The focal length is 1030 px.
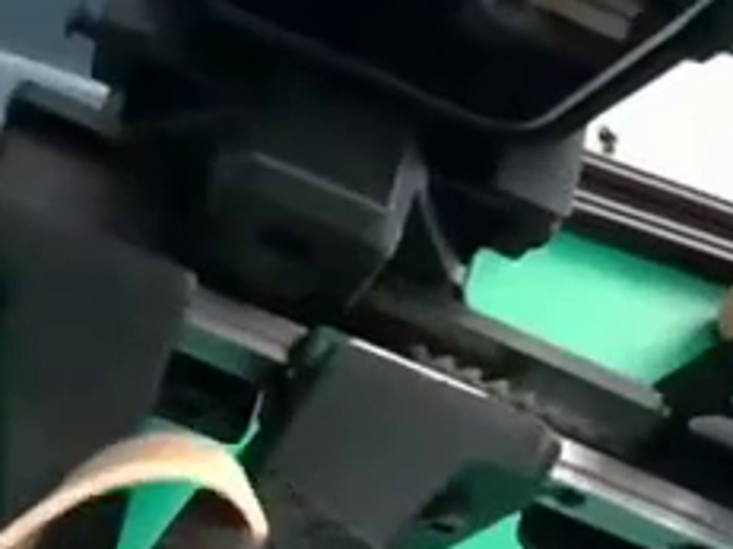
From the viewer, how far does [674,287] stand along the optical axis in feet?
2.126

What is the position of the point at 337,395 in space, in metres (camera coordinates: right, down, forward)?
(-0.004, 0.015, 0.129)

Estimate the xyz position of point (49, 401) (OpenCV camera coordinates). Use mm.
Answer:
(-39, 15, 122)

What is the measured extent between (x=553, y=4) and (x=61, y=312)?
62mm

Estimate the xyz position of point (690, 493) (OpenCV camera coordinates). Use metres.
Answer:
(0.043, 0.030, 0.149)

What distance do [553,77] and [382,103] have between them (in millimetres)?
20

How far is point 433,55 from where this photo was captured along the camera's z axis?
12.2 cm

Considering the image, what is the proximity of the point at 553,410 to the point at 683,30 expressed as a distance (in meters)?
0.054

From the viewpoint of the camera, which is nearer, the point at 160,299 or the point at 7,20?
the point at 160,299

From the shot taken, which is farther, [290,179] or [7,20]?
[7,20]

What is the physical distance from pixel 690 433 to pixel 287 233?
2.41 inches

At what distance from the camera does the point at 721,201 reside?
2.365ft

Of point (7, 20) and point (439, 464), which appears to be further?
point (7, 20)

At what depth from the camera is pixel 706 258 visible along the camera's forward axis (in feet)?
2.205

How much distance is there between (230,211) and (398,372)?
0.093ft

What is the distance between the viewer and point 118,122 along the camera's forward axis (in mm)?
126

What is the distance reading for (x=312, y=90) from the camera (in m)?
0.127

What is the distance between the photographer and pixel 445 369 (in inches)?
5.40

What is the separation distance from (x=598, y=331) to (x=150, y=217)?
1.549 ft

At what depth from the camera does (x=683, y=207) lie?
700mm

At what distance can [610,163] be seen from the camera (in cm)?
69.0
